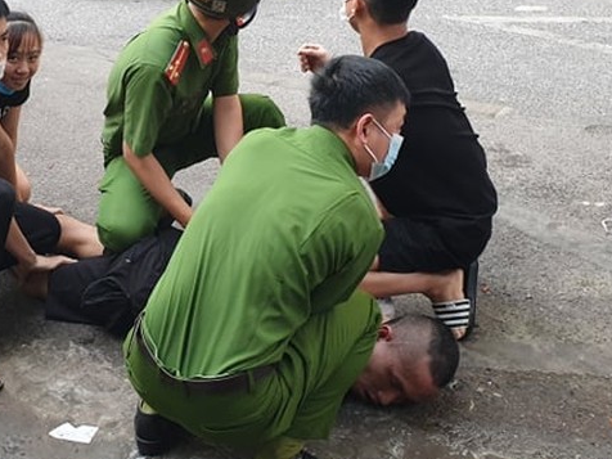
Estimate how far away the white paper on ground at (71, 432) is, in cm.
307.6
